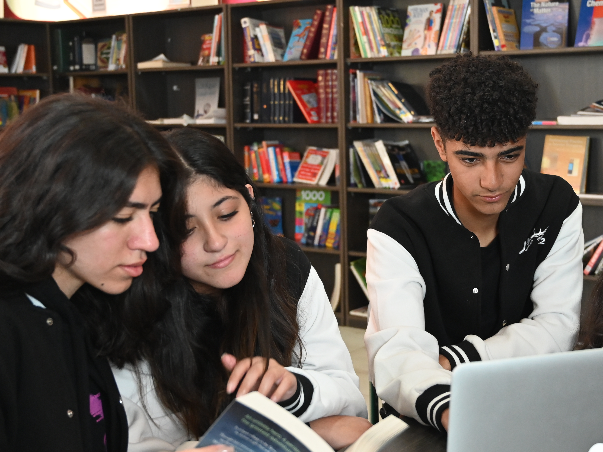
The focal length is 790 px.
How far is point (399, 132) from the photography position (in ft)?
14.4

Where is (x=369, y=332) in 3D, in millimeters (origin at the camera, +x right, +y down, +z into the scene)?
(152, 237, 1765)

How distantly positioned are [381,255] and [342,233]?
102 inches

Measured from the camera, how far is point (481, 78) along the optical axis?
70.5 inches

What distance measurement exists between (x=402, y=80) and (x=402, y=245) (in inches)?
104

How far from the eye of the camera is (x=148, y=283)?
4.21 feet

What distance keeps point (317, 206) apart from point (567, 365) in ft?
12.5

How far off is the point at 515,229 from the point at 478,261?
4.6 inches

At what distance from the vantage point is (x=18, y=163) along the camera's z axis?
39.5 inches

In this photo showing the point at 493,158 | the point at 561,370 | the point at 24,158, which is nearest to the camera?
the point at 561,370

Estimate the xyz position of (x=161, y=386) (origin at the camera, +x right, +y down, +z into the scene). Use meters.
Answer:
(-0.23, 0.26, 1.32)

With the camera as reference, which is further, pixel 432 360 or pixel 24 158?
pixel 432 360

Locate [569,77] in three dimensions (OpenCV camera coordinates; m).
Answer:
(1.32, -0.73, 3.77)

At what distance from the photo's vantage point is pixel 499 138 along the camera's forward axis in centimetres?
171

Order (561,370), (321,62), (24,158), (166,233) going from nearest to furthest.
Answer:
(561,370)
(24,158)
(166,233)
(321,62)

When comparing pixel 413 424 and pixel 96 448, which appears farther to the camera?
pixel 413 424

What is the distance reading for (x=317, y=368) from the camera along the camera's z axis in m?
1.51

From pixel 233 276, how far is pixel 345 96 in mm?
3025

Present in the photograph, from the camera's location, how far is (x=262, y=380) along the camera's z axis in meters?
1.18

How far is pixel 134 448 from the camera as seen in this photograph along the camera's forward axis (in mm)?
1262

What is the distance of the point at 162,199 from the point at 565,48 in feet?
9.30

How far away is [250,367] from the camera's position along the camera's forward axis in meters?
1.16

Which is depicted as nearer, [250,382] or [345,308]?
[250,382]
